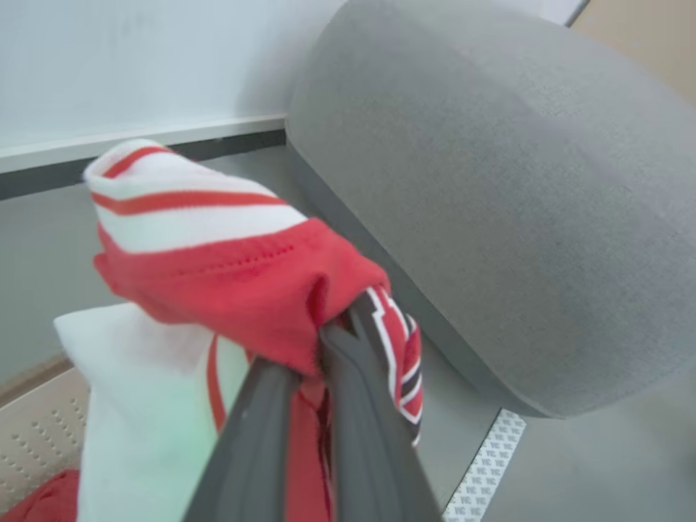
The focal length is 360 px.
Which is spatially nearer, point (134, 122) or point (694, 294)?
point (694, 294)

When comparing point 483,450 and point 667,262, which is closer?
point 667,262

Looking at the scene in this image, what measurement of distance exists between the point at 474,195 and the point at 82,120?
453 millimetres

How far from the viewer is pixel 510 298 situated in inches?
15.07

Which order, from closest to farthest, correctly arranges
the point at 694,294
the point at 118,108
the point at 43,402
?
the point at 43,402
the point at 694,294
the point at 118,108

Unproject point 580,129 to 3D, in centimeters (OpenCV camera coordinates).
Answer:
(21.0, -12.0, 34.1)

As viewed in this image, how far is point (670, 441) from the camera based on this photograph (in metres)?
0.642

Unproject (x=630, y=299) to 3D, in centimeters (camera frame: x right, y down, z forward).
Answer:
(24.2, 3.3, 33.0)

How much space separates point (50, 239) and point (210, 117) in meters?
0.288

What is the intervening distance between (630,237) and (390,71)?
0.897 ft

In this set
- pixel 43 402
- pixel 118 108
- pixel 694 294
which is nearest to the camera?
pixel 43 402

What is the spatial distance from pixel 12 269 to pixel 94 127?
0.193 meters

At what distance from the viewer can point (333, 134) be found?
44.2 cm

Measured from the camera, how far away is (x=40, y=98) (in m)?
0.328

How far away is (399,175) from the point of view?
41.0cm

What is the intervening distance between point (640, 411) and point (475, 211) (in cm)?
56.2

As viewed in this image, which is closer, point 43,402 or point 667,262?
point 43,402

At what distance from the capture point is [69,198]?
0.413 metres

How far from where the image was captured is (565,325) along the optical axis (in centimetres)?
36.1

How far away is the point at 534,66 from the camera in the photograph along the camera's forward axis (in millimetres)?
372

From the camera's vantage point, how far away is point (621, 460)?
0.572m

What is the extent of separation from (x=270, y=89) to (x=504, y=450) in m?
0.635

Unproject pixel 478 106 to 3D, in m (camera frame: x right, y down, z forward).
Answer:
(0.126, -0.150, 0.356)
